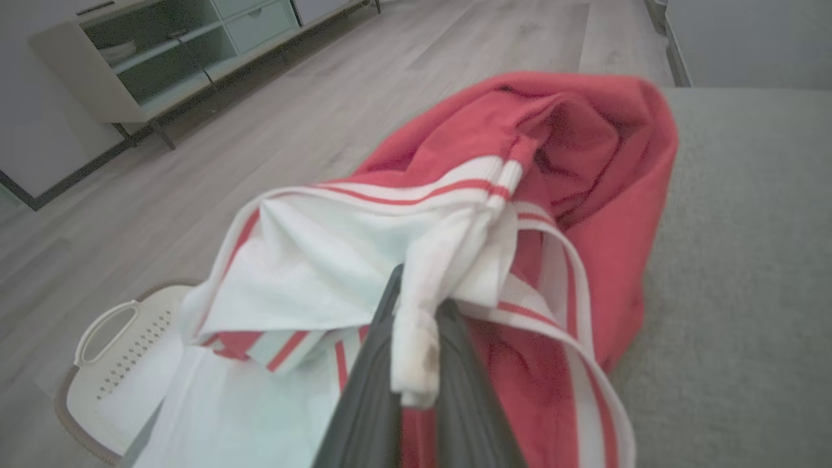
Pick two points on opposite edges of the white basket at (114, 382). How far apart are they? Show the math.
Real size: about 25.3 cm
Endpoints: (85, 446), (160, 285)
Size in pixels = sqrt((160 - 85)^2 + (446 - 285)^2) = 178 px
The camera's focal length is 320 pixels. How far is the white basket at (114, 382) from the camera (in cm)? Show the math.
Distance from the camera = focal length * real size / size in pixels = 320 * 25.3 / 178 = 45.5 cm
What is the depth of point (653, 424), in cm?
9.5
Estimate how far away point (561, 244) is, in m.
0.10
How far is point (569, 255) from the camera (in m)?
0.10
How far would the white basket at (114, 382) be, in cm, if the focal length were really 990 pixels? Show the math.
Distance from the camera = focal length * real size / size in pixels = 990 * 25.3 / 178 = 140.7 cm
